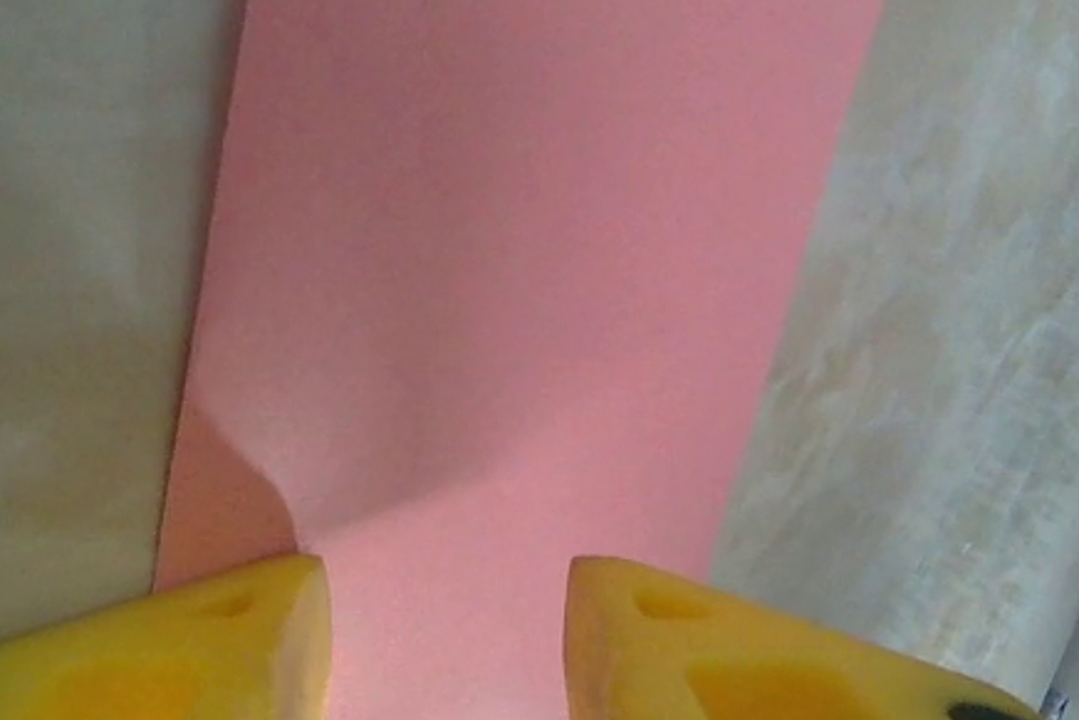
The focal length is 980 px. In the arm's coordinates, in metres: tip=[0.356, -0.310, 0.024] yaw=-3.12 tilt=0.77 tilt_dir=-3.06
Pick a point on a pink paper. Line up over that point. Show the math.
Pink paper: pixel (545, 75)
Spot straight below the gripper: (388, 559)
Error right in the picture ~ 0.020 m
Error up in the picture ~ 0.048 m
Picture right, in the arm's axes = (cos(yaw), sin(yaw)) = (cos(-3.12), sin(-3.12)) = (-1.000, -0.022)
Picture up, in the arm's axes = (-sin(yaw), cos(yaw)) = (0.022, -1.000)
Move = error right * picture right + error up * picture up = 0.020 * (-1.000, -0.022) + 0.048 * (0.022, -1.000) = (-0.019, -0.048) m
New position = tip + move = (0.356, -0.310) + (-0.019, -0.048) = (0.337, -0.358) m
Distance to move = sqrt((-0.019)**2 + (-0.048)**2) = 0.052 m
Lined up to begin with (within 0.02 m)? 0.052 >= 0.02, so no
